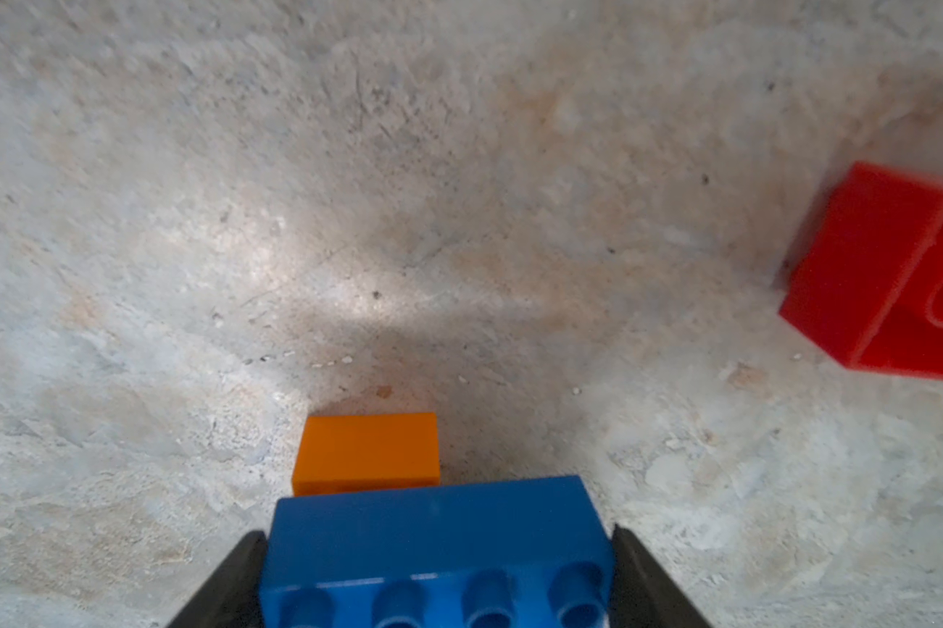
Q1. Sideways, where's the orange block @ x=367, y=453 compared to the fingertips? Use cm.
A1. 1.5 cm left, more or less.

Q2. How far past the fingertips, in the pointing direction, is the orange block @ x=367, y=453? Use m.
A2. Estimated 0.018 m.

